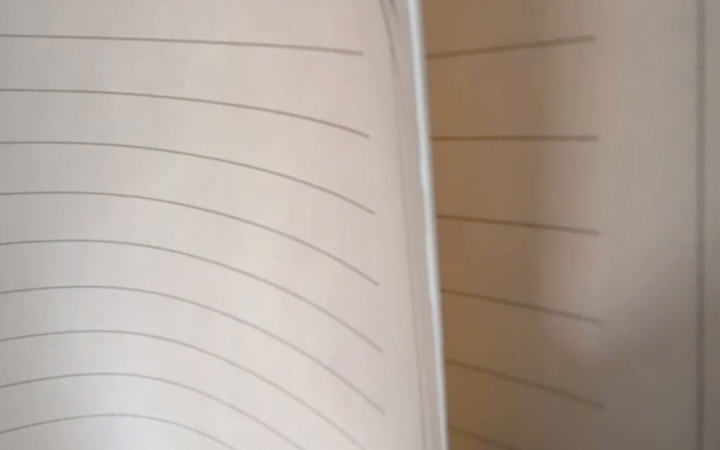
Query: How far does pixel column 73, row 154 lie from the point of view of this shot? Roughly is fine.
Result: 14 cm
Query: Give me the depth of pixel column 67, row 338. Roughly is fine.
Result: 16 cm
Query: Say which is more distant from the camera: pixel column 416, row 376 or pixel column 28, row 21.
Result: pixel column 28, row 21
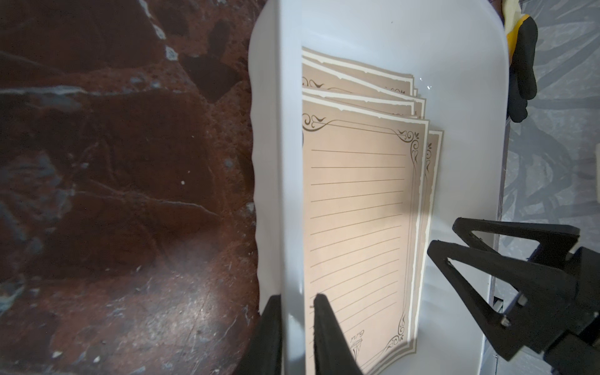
Query: How far does pixel column 370, row 238 lie from the point of view of this shot? Roughly is fine.
Result: 20 cm
Query: Give me the depth of pixel column 185, row 249. Roughly is fine.
Result: 12 cm
Query: Say which is more distant from the camera: pixel column 490, row 199 or pixel column 384, row 15.
Result: pixel column 490, row 199
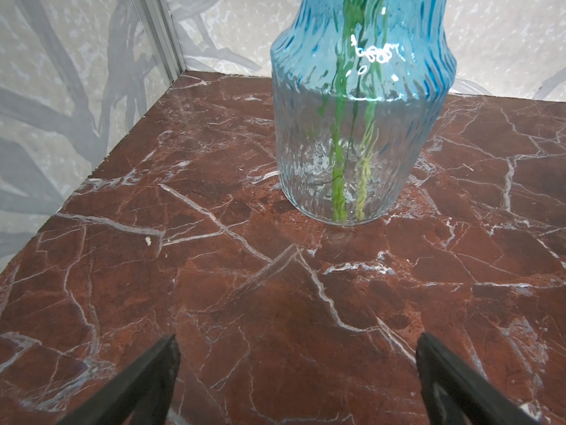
Query: How far does pixel column 251, row 126 lie from the point of view of this shot? Roughly is fine.
Result: 30 cm
Query: Give me the depth of pixel column 374, row 395. Roughly is fine.
Result: 14 cm
Query: Say which is more distant from the camera: pixel column 66, row 352 or pixel column 55, row 19.
Result: pixel column 55, row 19
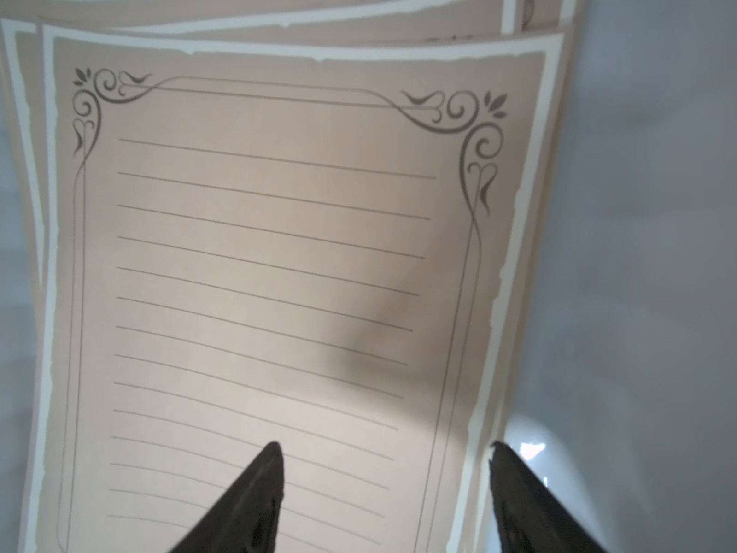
Query: How far does pixel column 415, row 333 lie from the point of view of this shot? Roughly is fine.
Result: 11 cm
Query: Give me the depth of pixel column 96, row 92. Roughly is fine.
Result: 13 cm
Query: Say which is more distant from the camera: pixel column 117, row 518 or pixel column 254, row 520.
Result: pixel column 117, row 518
